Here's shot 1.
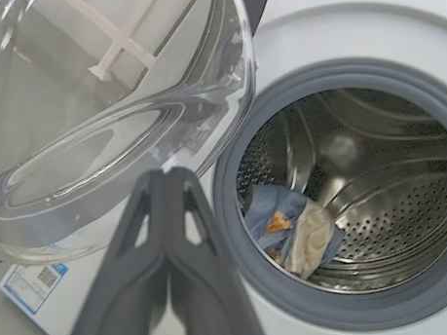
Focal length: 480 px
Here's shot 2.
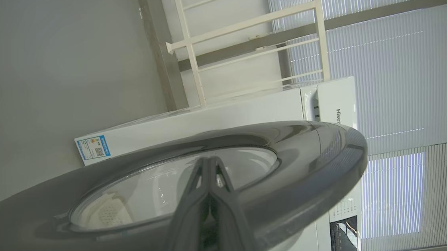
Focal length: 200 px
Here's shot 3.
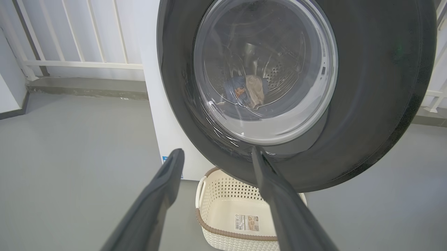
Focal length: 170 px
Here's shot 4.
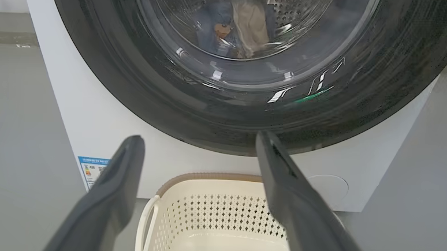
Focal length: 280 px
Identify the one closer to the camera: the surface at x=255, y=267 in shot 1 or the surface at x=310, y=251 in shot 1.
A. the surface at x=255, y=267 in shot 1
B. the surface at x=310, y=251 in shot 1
A.
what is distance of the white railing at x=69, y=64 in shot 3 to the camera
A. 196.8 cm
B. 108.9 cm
B.
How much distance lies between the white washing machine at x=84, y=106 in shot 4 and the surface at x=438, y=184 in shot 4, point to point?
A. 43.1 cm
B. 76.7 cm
B.
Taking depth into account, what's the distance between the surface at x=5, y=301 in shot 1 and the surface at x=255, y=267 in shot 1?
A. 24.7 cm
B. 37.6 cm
B.
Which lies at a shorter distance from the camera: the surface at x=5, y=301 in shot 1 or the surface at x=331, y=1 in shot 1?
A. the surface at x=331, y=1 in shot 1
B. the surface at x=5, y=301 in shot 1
A.
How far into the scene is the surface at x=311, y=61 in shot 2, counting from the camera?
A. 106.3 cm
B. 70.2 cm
A.
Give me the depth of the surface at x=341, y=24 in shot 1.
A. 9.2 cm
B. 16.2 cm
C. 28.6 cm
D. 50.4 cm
D.
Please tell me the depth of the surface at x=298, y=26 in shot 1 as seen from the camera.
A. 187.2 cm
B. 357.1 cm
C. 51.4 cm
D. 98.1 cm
C.
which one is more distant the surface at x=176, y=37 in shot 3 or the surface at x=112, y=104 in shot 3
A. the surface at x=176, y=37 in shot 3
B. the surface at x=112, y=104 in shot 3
B.
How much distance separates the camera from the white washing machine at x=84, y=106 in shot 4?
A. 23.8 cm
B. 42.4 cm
B.
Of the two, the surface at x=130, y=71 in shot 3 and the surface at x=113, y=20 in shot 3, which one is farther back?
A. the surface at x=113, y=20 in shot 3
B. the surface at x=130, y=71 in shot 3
B.
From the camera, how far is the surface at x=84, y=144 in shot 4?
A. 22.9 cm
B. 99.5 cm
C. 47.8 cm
C.
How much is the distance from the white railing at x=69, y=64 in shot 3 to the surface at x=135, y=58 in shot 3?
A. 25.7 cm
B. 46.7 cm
B.
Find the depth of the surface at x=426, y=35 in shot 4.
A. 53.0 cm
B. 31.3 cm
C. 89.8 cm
B.
